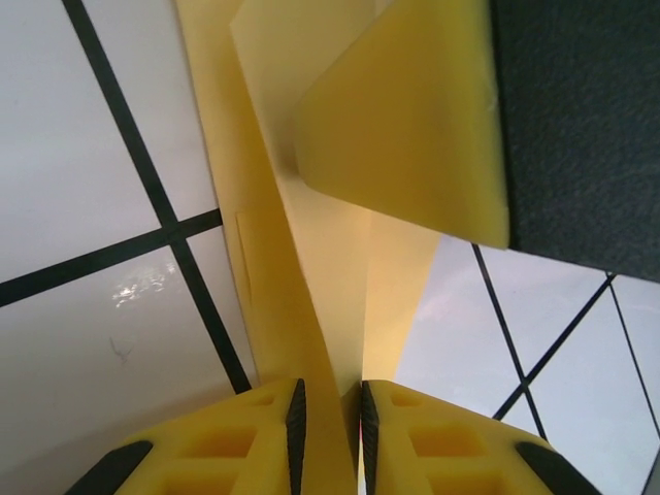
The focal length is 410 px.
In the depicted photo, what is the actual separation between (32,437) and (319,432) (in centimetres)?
5.7

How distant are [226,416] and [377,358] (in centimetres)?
5.4

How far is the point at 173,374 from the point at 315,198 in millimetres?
52

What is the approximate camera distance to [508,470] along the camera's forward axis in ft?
0.19

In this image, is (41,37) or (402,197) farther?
(41,37)

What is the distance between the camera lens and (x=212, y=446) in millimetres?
72

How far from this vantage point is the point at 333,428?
0.315 ft

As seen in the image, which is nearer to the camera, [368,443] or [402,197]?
[402,197]

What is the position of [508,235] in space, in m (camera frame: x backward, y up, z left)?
(-0.049, 0.002, -0.022)

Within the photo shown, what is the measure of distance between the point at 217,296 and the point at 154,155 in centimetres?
3.4

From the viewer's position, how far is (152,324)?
0.08 m

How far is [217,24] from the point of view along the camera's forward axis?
0.10 meters

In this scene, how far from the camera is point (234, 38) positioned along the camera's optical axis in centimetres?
10.1

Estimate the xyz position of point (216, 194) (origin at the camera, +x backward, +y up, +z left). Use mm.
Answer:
(-96, 13, 27)

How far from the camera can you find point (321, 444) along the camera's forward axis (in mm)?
96

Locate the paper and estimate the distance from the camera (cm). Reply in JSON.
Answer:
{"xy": [299, 258], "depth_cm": 9.9}

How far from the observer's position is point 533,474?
2.19 inches

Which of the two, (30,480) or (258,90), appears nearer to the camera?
(30,480)
